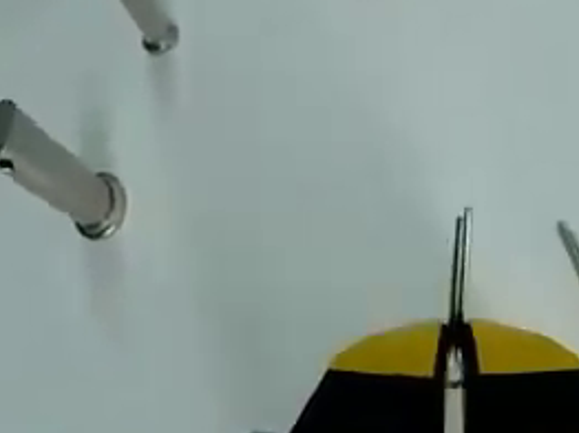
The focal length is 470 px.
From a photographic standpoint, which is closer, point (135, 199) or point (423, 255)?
point (423, 255)

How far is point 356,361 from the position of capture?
9.5 cm

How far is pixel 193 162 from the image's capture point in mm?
178

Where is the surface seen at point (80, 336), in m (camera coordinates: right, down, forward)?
(-0.084, 0.050, 0.167)

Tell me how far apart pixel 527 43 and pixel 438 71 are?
41 mm

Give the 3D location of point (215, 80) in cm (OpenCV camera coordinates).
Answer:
(-3.2, -5.4, 18.7)

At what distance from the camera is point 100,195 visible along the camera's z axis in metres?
0.168

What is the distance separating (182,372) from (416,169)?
0.110 m

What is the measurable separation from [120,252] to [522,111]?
16.2cm

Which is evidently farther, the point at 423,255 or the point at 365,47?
the point at 365,47

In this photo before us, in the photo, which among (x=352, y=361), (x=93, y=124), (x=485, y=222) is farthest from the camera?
(x=93, y=124)

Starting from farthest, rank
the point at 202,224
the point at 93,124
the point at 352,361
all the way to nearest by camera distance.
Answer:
the point at 93,124, the point at 202,224, the point at 352,361

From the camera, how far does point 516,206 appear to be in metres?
0.146

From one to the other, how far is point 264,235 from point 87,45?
138 mm

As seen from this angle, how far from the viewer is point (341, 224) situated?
15.9 centimetres

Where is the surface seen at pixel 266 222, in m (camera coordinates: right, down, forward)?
(-0.008, 0.002, 0.165)

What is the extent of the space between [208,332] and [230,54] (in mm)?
111

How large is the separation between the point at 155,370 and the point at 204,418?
24 millimetres

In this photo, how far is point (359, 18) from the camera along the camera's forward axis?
182 mm

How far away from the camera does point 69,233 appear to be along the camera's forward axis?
181 millimetres

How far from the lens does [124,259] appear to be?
172 millimetres

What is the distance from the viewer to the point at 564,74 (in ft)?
0.508
